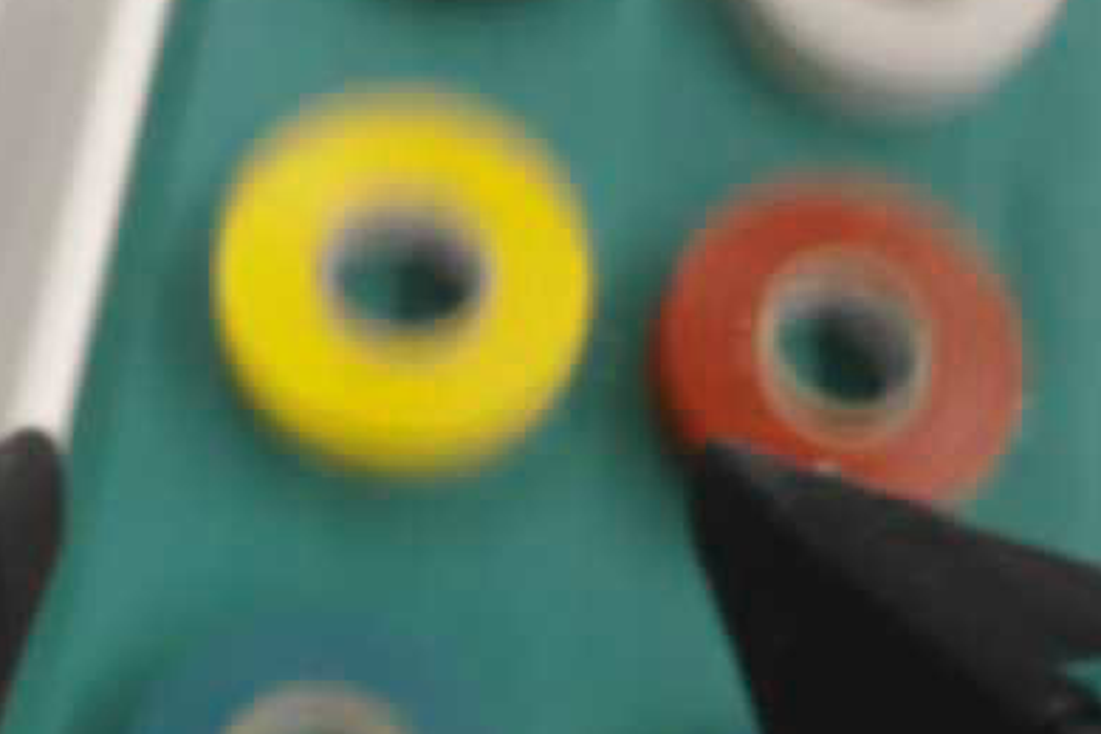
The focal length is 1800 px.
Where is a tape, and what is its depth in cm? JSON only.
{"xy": [424, 176], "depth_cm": 37.3}
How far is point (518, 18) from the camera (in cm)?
41.2
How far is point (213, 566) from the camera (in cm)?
35.9
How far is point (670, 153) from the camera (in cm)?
40.4
